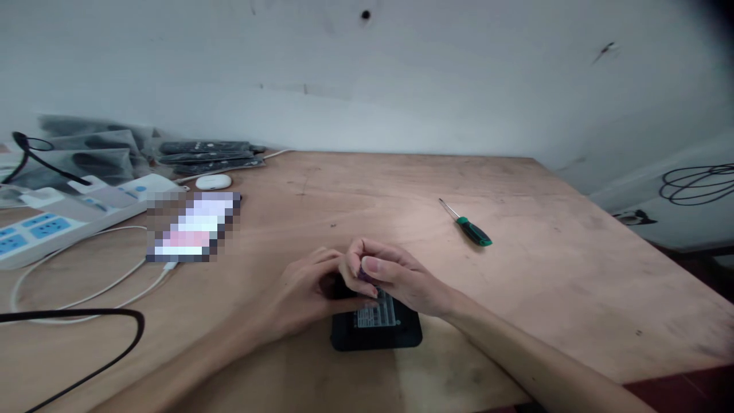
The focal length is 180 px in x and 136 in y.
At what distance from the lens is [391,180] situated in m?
0.444

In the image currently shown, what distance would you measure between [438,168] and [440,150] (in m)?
0.104

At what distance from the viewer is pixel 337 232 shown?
1.081 ft

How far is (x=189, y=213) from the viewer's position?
0.312 m

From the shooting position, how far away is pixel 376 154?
1.692 ft

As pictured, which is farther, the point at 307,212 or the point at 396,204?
the point at 396,204

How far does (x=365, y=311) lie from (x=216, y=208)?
1.144ft

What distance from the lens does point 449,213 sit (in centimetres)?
38.9

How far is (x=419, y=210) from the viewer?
0.384 metres

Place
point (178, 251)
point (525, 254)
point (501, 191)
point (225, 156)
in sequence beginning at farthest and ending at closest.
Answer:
point (501, 191) → point (225, 156) → point (525, 254) → point (178, 251)

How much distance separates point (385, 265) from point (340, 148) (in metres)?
0.443

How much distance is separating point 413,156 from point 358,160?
17.3cm

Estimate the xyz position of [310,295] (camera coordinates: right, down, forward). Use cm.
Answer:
(-6.5, 13.4, 21.0)

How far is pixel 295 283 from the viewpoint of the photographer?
0.662ft

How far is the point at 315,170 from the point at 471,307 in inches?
17.02

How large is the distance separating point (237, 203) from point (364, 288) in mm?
344

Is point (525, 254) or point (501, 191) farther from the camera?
point (501, 191)

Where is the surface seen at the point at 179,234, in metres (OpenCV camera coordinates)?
(-0.314, 0.059, 0.303)

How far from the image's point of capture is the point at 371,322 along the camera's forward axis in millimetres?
225

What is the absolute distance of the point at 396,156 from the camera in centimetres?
52.7

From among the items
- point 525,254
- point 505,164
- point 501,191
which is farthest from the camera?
point 505,164

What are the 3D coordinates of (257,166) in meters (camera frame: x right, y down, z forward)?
(-0.250, -0.126, 0.413)

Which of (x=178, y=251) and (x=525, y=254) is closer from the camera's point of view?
(x=178, y=251)
